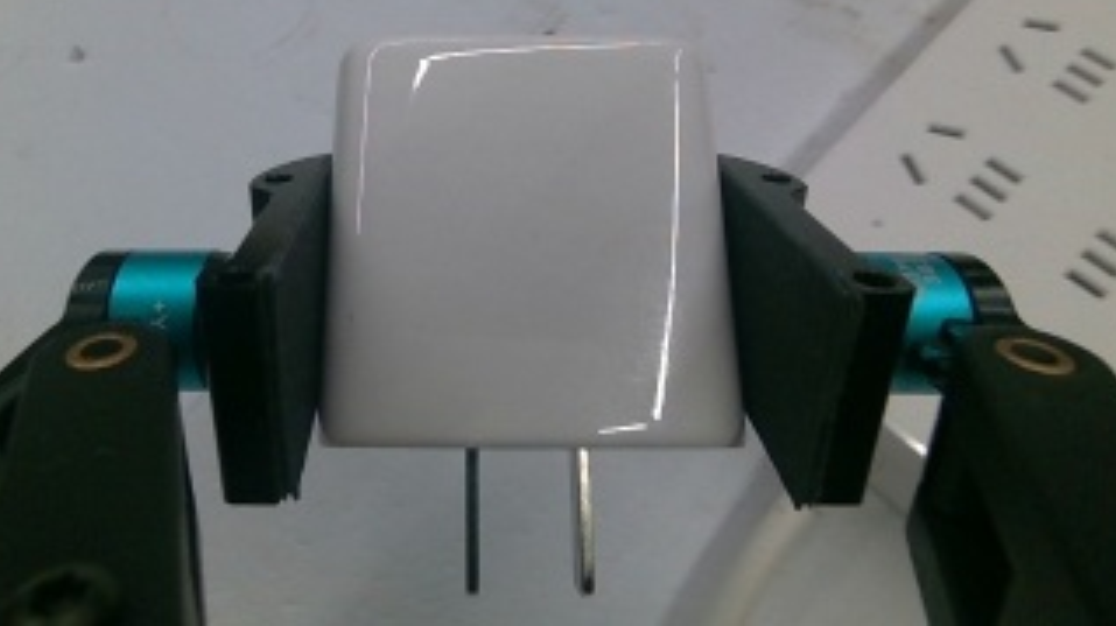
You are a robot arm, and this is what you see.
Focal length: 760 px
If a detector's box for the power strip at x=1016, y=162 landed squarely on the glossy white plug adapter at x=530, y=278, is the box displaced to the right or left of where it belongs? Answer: left
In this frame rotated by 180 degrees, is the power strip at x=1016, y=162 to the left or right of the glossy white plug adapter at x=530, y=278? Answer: left
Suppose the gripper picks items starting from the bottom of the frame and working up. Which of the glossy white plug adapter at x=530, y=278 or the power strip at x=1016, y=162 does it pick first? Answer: the glossy white plug adapter
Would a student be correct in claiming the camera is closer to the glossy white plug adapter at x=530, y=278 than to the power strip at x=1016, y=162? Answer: yes
